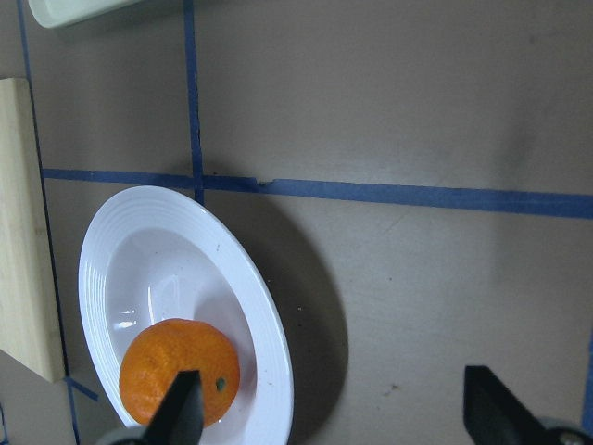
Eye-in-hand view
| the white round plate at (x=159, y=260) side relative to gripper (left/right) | left |
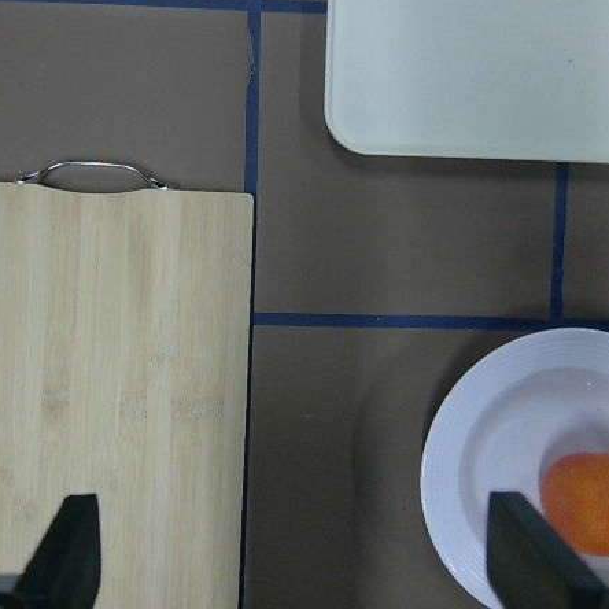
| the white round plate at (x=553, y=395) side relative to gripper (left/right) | right |
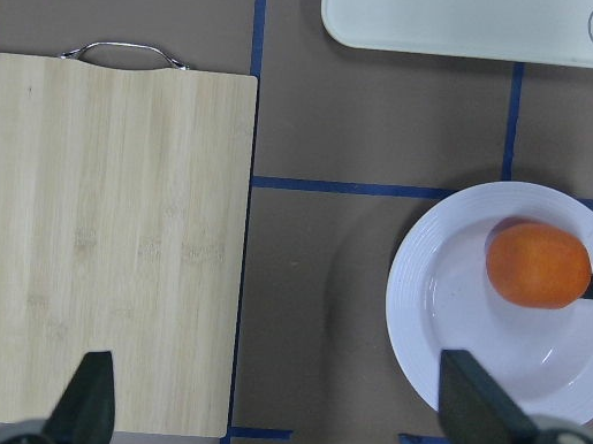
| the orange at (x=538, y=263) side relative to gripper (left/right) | right |
